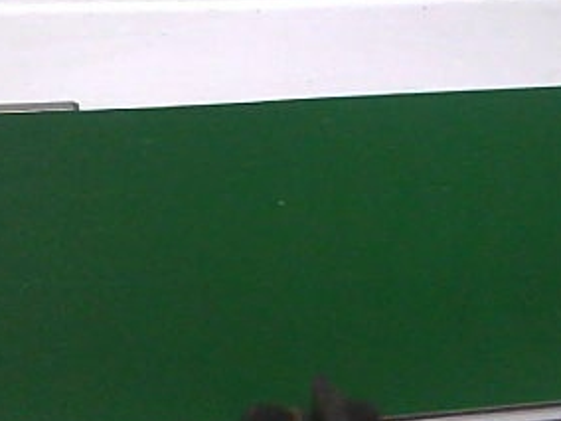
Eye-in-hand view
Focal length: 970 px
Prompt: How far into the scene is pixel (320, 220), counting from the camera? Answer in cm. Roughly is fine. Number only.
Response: 36

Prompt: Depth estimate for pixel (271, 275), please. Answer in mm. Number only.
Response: 342

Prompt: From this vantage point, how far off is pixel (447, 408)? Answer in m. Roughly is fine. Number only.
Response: 0.31

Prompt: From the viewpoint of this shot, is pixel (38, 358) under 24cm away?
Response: No

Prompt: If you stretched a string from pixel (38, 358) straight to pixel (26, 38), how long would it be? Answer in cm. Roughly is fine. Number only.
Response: 25

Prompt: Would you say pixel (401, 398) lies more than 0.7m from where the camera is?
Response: No

